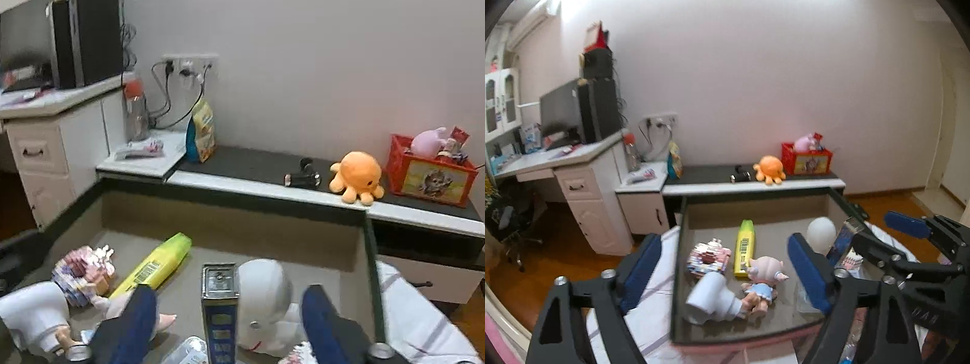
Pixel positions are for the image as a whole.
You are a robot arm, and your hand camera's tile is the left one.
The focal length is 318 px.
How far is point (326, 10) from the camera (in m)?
0.945
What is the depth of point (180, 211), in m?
0.320
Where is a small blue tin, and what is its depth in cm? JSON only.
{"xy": [219, 318], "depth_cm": 12.7}
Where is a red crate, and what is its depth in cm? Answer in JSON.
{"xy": [431, 174], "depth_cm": 94.1}
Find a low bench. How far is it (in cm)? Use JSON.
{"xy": [428, 215], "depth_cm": 91.1}
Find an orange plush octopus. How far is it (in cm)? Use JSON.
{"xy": [357, 176], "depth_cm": 95.5}
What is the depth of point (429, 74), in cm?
94.2
